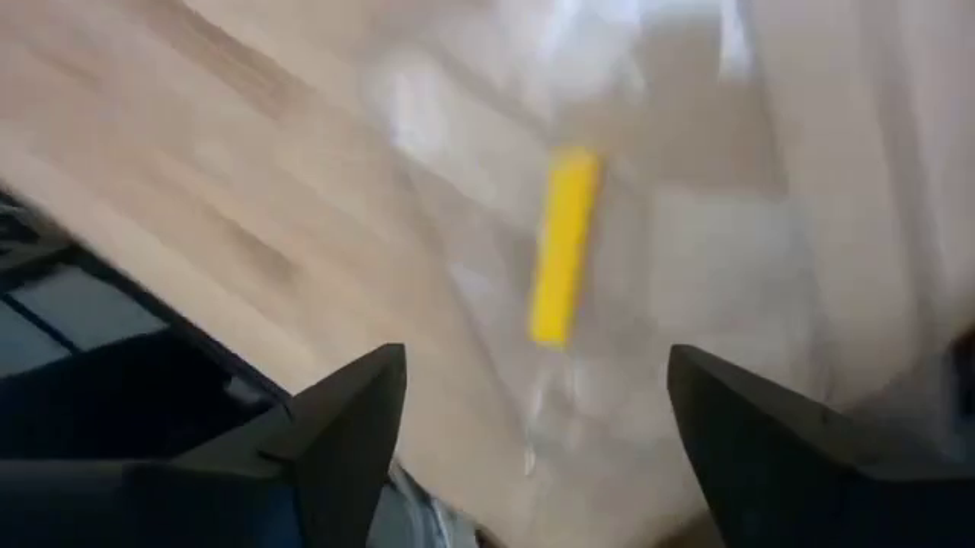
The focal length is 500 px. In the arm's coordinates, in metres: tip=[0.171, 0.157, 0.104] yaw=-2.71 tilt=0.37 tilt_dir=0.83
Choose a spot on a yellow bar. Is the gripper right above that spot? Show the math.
Yellow bar: pixel (564, 242)
Where the gripper would land: (607, 201)
Offset right in the image ≈ -0.015 m
Offset up in the image ≈ -0.017 m
Image right, in the arm's axes = (cos(yaw), sin(yaw)) = (cos(-2.71), sin(-2.71)) = (-0.908, -0.418)
Image up, in the arm's axes = (-sin(yaw), cos(yaw)) = (0.418, -0.908)
Move = offset right · image right + offset up · image up = -0.015 · (-0.908, -0.418) + (-0.017) · (0.418, -0.908) = (0.007, 0.022) m
Target = tip + move = (0.171, 0.157) + (0.007, 0.022) = (0.178, 0.179) m
Length of the move = √(0.007² + 0.022²) = 0.023 m
Lined up (within 0.02 m)? 0.023 ≥ 0.02, so no
